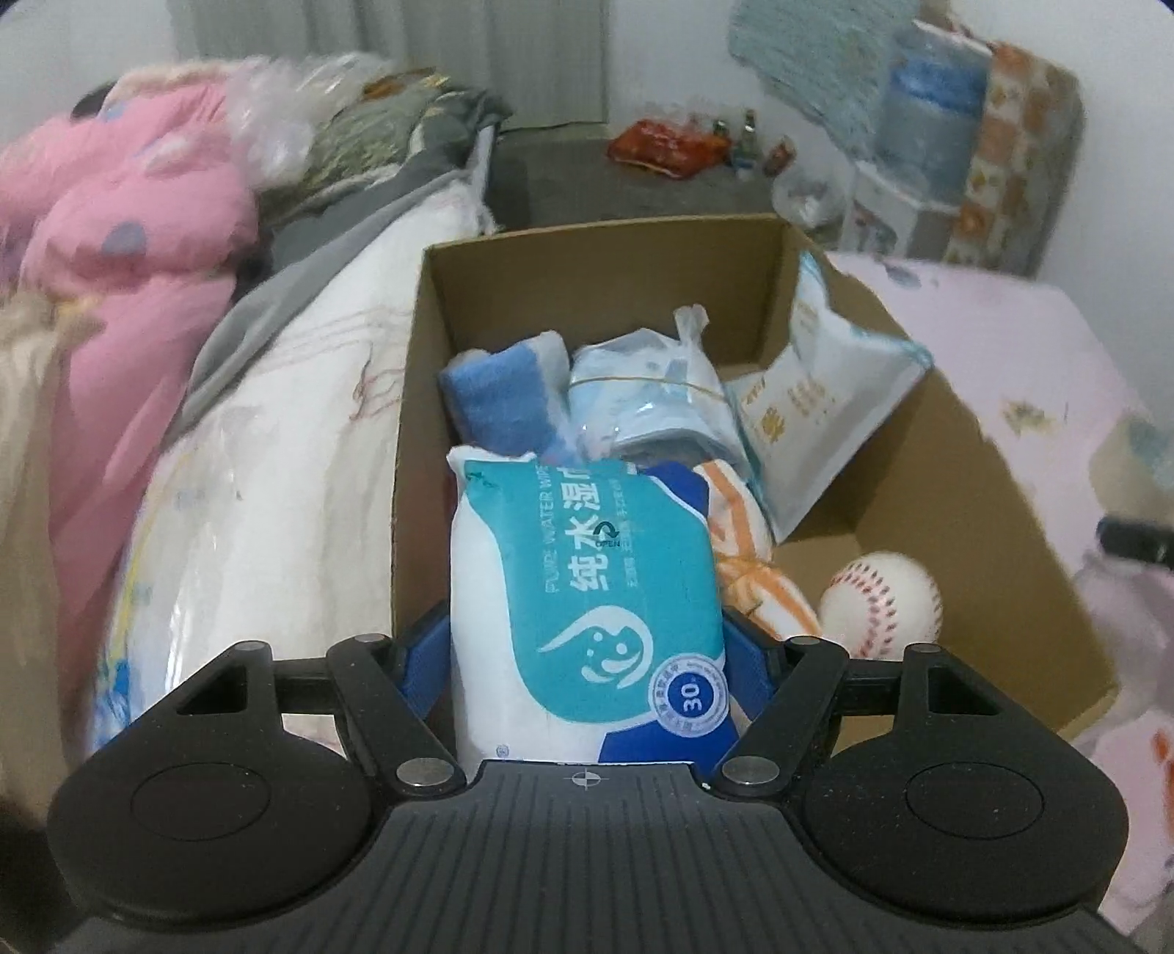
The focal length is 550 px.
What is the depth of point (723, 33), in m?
1.830
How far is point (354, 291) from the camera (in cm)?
33.9
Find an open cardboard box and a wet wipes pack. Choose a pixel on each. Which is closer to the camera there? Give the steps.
Open cardboard box: pixel (966, 526), depth ≈ 18.9 cm
Wet wipes pack: pixel (588, 610), depth ≈ 12.1 cm
Depths: 12.1 < 18.9
Closer: wet wipes pack
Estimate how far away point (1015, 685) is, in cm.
15.5
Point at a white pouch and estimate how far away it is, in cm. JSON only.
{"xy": [830, 390], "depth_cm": 23.1}
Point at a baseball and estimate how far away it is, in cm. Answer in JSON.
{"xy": [881, 599], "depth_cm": 19.2}
